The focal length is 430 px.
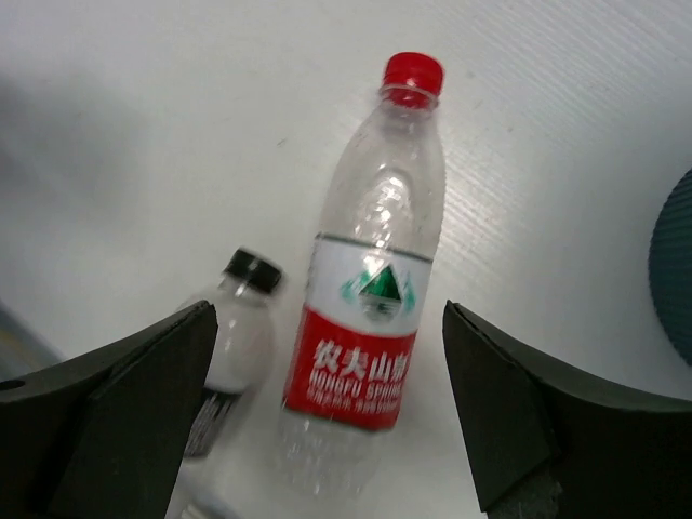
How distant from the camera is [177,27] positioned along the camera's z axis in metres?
0.271

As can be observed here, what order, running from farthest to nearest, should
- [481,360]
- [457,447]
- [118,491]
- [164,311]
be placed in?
[164,311], [457,447], [481,360], [118,491]

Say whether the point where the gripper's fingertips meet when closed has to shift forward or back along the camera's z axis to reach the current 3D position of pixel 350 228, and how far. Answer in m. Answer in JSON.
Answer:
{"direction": "forward", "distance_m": 0.051}

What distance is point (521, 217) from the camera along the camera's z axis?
24.7 centimetres

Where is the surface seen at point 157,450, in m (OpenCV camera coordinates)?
(-0.047, 0.046, 0.104)

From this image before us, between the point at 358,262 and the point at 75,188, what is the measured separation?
209mm

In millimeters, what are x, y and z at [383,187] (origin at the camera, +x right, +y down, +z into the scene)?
(18, -38, 204)

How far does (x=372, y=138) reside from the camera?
218 mm

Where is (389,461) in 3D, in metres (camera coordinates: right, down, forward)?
(0.026, 0.117, 0.254)

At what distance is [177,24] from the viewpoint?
271 millimetres

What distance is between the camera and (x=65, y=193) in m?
0.279

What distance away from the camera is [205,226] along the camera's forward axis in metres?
0.268

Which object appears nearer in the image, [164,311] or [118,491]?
[118,491]

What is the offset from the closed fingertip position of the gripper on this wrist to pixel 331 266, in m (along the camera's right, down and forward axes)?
(-0.001, -0.016, 0.052)

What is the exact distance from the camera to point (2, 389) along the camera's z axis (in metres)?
0.072

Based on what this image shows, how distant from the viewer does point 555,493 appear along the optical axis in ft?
0.238

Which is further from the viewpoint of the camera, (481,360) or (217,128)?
(217,128)

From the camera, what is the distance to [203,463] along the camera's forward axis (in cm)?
26.6

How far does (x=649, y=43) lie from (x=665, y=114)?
0.041 meters

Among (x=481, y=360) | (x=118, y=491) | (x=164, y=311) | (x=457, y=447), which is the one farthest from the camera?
(x=164, y=311)

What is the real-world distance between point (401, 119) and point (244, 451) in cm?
21.7

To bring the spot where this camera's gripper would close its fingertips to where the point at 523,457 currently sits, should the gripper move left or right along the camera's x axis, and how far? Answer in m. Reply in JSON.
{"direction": "right", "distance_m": 0.041}

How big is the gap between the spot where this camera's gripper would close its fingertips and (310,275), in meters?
0.069

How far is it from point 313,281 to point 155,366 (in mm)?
113

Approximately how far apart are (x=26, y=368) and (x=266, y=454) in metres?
0.172

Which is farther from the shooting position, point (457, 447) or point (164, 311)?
point (164, 311)

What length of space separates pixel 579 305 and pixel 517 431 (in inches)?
7.31
